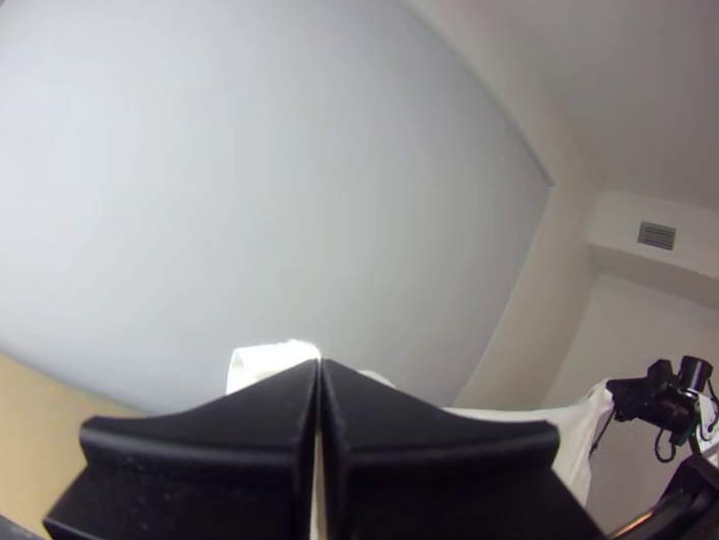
Looking through the camera, the spot at <503, 200> is about 118.2 cm away.
When the spot at <412, 329> and the spot at <602, 360> are compared by camera distance, the farther is the spot at <602, 360>.
The camera's distance to the spot at <267, 25> comes out to 65.6 cm.
In the comparison between the spot at <121, 358> and the spot at <469, 149>, the closer to the camera is the spot at <121, 358>.
From the spot at <267, 25> to the spot at <469, 149> it is 70.7 cm.
